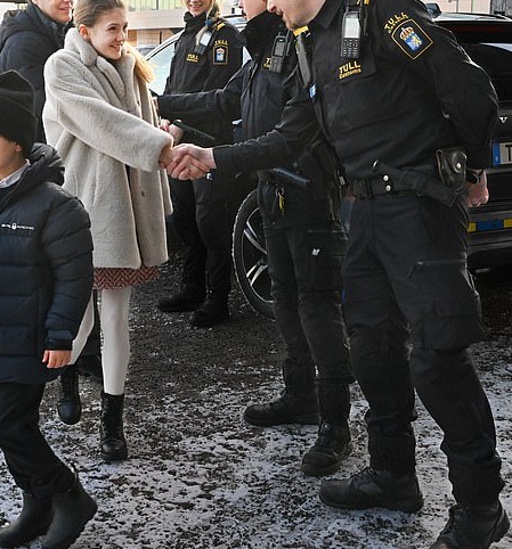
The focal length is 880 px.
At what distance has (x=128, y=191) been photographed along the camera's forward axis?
3.53 metres

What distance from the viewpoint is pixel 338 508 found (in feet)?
10.1

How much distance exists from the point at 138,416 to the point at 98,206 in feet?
3.20

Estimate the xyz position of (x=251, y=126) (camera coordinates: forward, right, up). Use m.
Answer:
(3.72, -0.02, 0.63)

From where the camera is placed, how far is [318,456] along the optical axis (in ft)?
11.0

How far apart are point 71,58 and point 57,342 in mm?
1344

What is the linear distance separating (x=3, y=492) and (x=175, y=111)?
91.9 inches

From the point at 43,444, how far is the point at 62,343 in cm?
38

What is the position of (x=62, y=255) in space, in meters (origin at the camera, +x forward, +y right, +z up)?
(2.61, -0.58, 0.06)

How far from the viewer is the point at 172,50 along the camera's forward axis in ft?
22.0

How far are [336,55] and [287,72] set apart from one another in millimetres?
776

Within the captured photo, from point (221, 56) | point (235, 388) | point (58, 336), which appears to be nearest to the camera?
point (58, 336)

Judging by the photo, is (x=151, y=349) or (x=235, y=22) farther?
(x=235, y=22)

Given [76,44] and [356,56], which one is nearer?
[356,56]

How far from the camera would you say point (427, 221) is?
2692 mm

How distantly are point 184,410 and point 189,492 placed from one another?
0.79 meters

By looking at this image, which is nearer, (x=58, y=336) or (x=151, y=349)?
(x=58, y=336)

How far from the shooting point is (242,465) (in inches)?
134

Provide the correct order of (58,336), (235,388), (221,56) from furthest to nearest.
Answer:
(221,56) > (235,388) > (58,336)

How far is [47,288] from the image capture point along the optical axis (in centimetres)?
264

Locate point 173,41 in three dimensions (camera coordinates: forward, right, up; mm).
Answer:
(6363, -602, 1709)

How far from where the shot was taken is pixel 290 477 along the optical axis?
331cm

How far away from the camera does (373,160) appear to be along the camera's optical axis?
2.77m
